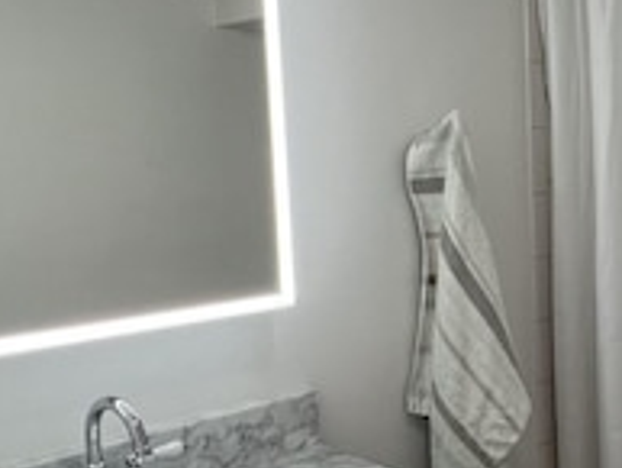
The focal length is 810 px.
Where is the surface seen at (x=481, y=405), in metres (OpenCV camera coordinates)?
(0.37, 0.37, 1.73)

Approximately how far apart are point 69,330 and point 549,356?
1.12 m

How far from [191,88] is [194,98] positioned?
0.06ft

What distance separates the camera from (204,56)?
162cm

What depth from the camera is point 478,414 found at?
5.69 feet

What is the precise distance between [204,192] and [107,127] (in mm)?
187

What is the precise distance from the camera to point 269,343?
1677 mm

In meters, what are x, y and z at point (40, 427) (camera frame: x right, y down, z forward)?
(-0.39, 0.31, 1.48)

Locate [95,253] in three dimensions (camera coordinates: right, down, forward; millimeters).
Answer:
(-323, 34, 1539)

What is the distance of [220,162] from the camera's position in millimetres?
1632

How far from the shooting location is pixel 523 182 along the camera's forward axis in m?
2.01

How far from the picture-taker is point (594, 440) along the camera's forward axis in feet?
6.34

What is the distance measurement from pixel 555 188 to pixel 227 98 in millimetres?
788

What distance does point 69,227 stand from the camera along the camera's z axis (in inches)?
59.9

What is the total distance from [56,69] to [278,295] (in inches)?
21.0

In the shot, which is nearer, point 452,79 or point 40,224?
point 40,224

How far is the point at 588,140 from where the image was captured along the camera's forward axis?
73.6 inches

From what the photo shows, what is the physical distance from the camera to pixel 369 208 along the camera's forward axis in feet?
5.83

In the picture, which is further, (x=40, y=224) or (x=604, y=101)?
(x=604, y=101)

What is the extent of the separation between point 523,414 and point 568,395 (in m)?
0.27
